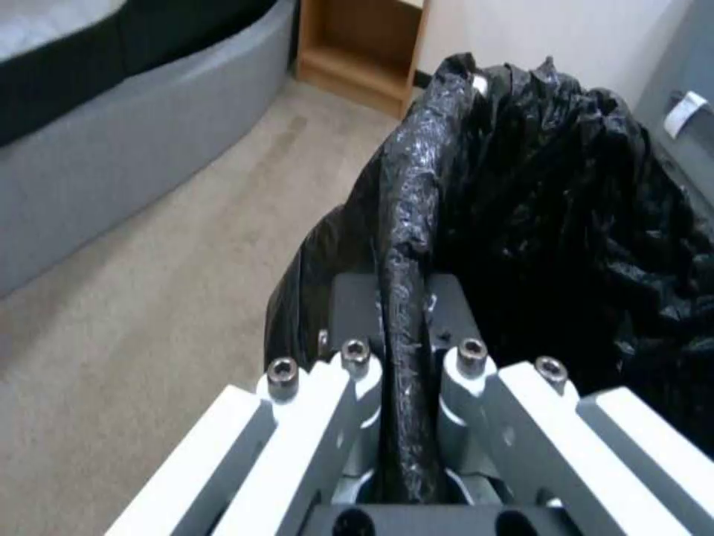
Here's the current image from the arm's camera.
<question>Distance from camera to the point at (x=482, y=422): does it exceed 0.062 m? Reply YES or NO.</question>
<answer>YES.</answer>
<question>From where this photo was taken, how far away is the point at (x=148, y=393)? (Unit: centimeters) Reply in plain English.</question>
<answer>Seen from the camera, the point at (x=148, y=393) lies at a depth of 51.4 cm.</answer>
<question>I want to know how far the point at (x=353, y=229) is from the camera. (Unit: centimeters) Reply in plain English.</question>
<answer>The camera is separated from the point at (x=353, y=229) by 14.9 cm.</answer>
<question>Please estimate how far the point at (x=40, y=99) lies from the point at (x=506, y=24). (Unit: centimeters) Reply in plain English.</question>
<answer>Between the point at (x=40, y=99) and the point at (x=506, y=24), the distance is 140.0 cm.</answer>
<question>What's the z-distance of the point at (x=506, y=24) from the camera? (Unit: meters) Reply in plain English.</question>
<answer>Looking through the camera, the point at (x=506, y=24) is about 1.348 m away.</answer>
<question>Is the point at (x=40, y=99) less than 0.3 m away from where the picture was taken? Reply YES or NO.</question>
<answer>NO.</answer>
